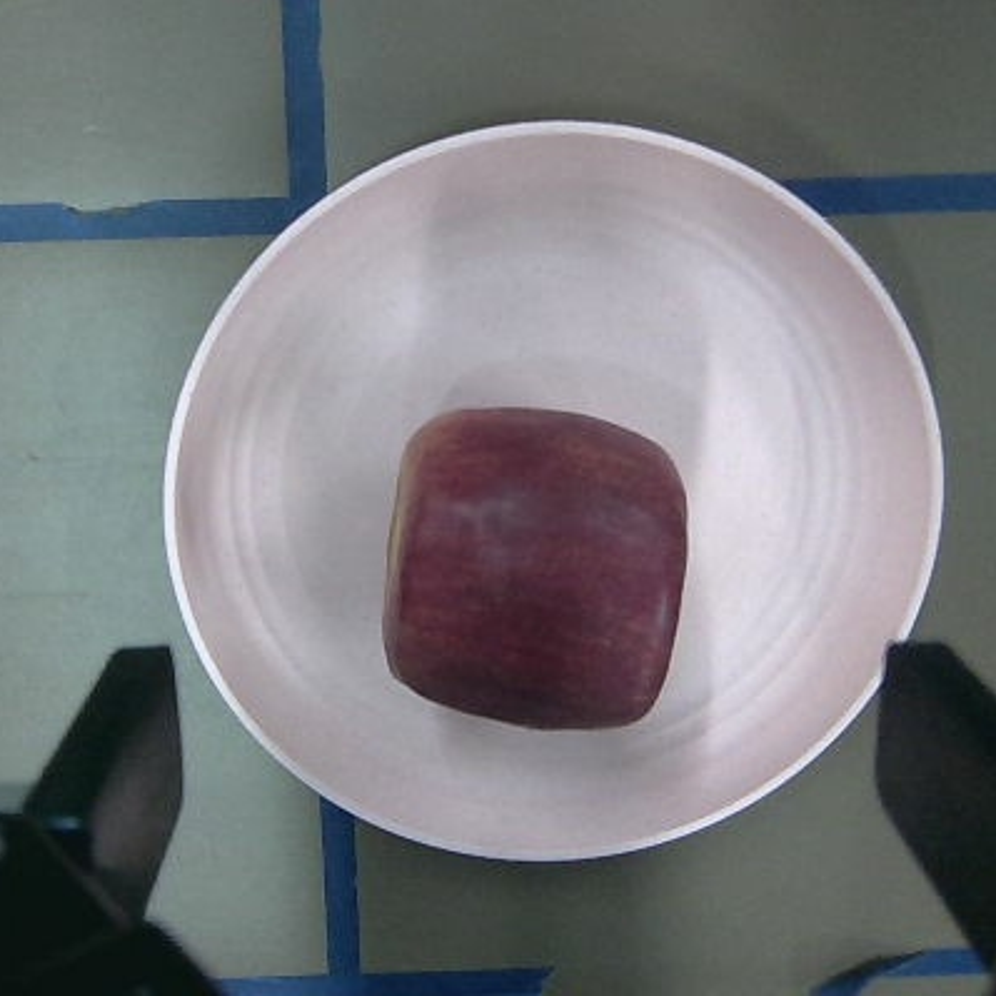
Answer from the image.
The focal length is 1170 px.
[request] From the tips of the fingers, how far is it to the apple? Round it.
[reply] 9 cm
[request] does the tool need to go right to center on the plate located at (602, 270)
(yes/no)
[reply] yes
[request] The plate: how far in front of the fingers, along the direction the hand points? Round it.
[reply] 15 cm
